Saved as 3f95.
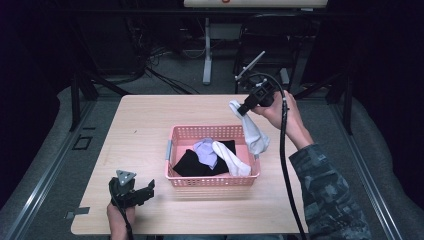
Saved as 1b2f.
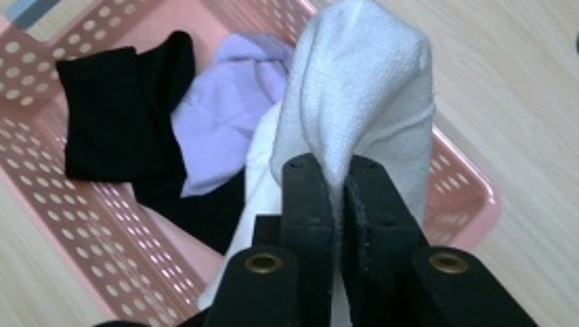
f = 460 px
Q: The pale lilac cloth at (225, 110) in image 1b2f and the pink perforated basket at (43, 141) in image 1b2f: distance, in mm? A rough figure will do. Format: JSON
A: {"estimate_mm": 144}
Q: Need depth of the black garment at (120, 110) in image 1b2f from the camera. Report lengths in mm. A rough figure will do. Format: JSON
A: {"estimate_mm": 318}
